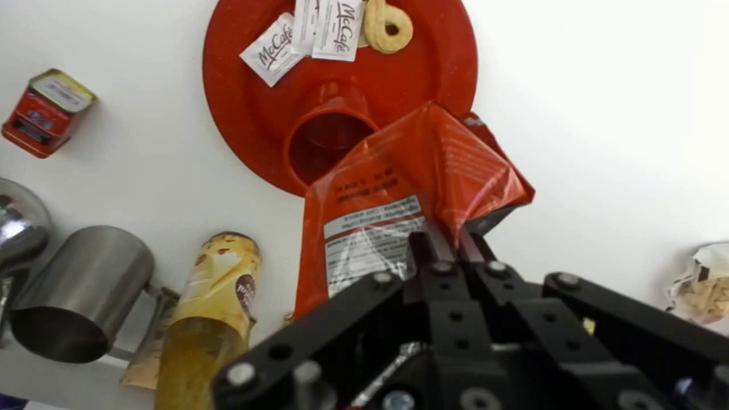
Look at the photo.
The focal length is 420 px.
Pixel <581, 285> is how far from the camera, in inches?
approximately 5 in
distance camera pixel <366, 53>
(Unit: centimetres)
approximately 40 cm
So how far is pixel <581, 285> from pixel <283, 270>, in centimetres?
approximately 47 cm
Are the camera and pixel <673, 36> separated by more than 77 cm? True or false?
false
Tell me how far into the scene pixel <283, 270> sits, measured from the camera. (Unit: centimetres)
approximately 55 cm
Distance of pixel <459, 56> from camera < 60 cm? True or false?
true
